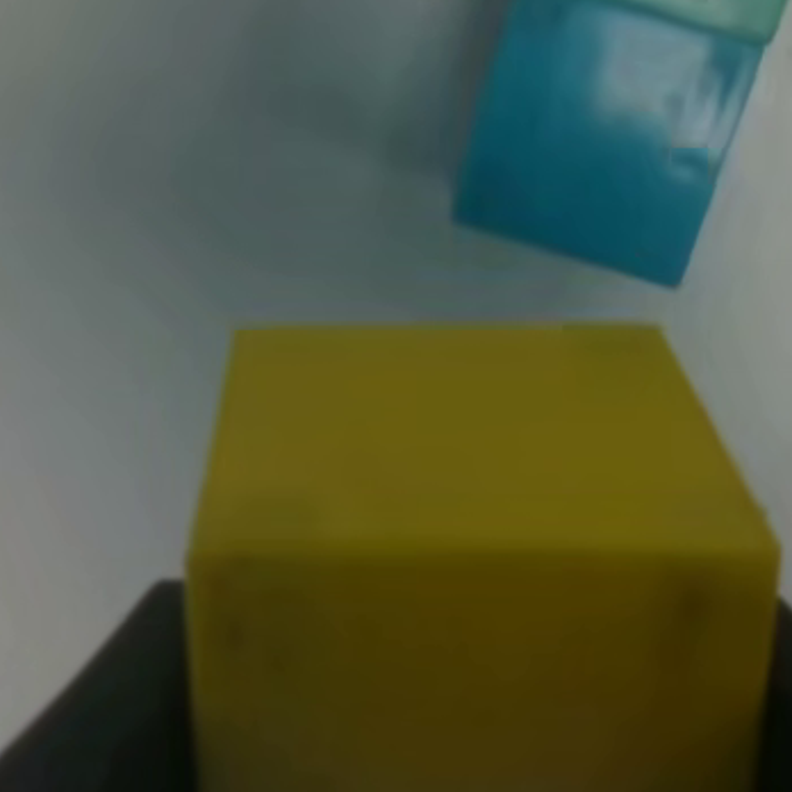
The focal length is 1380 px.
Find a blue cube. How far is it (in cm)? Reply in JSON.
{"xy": [611, 110], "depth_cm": 22.8}
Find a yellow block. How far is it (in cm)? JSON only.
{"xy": [485, 556], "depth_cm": 9.9}
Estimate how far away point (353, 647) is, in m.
0.101
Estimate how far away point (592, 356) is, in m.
0.136
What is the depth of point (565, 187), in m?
0.232
